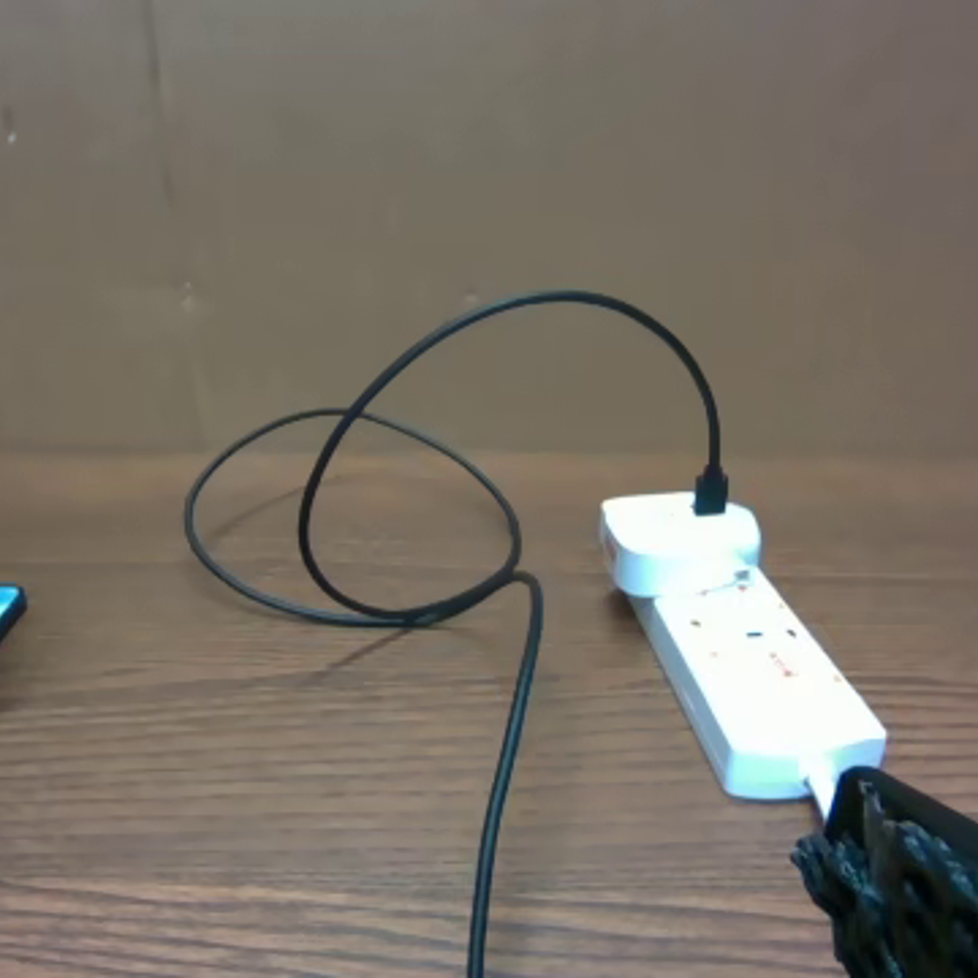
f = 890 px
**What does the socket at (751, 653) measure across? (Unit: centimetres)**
6.5 centimetres.

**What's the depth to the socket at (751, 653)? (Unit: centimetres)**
37.3 centimetres.

